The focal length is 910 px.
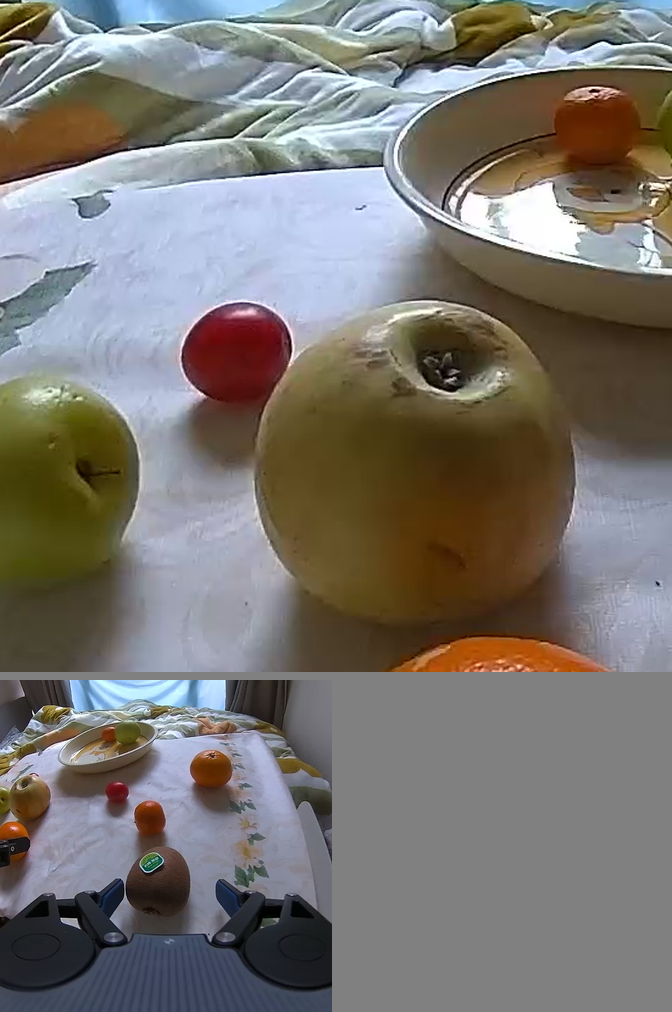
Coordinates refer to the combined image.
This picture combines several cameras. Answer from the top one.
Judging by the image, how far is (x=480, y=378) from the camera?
0.178m

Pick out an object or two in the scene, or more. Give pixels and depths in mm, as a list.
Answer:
- small mandarin [598, 123]: 348 mm
- cream plate [656, 285]: 235 mm
- big yellow apple [413, 460]: 165 mm

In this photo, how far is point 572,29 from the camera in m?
1.097

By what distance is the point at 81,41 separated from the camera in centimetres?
94.5

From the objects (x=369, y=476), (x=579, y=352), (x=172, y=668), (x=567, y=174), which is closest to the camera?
(x=369, y=476)

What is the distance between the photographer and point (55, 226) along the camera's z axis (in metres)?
0.402

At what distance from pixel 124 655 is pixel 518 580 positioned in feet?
0.302

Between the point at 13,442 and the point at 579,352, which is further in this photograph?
the point at 579,352

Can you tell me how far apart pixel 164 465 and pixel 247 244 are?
0.405 feet

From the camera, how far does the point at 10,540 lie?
196 mm

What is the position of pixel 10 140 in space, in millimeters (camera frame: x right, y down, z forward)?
(-337, -213, 888)

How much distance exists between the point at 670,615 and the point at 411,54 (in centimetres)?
98.9

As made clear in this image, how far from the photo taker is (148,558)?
221 mm

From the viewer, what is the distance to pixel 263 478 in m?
0.184

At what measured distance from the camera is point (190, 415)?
0.871 ft

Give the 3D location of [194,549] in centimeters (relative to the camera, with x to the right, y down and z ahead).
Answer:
(-3.6, 5.2, 22.1)

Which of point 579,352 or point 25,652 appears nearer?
point 25,652

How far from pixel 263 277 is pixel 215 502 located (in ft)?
0.368
